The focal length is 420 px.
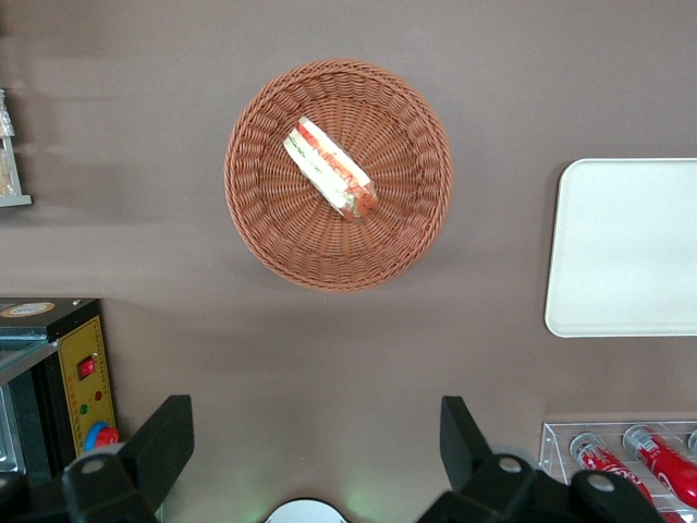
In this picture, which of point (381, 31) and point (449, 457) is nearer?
point (449, 457)

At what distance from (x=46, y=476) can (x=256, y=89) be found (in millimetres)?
576

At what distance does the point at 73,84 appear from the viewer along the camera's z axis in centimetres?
56.3

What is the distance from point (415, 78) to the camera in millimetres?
564

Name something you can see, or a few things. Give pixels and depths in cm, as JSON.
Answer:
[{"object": "sandwich", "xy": [329, 170], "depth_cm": 49.5}, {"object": "basket", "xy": [263, 218], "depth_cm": 58.7}]

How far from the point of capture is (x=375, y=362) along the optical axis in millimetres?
661

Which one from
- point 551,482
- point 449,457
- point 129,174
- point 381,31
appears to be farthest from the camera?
point 129,174

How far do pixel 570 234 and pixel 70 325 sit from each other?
0.708m

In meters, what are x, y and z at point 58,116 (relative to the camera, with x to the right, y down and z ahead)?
(-0.400, -0.206, 0.572)

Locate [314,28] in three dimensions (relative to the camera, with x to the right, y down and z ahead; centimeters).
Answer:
(-4.9, -31.1, 54.9)

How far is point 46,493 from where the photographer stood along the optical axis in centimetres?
10.2

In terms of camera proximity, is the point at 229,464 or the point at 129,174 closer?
the point at 129,174

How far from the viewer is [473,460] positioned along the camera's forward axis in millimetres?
113

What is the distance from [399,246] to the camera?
0.588 metres

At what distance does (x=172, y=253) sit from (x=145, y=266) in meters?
0.047

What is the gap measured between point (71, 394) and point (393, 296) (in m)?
0.461

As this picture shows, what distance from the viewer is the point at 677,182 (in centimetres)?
59.6

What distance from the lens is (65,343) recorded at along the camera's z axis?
549 mm
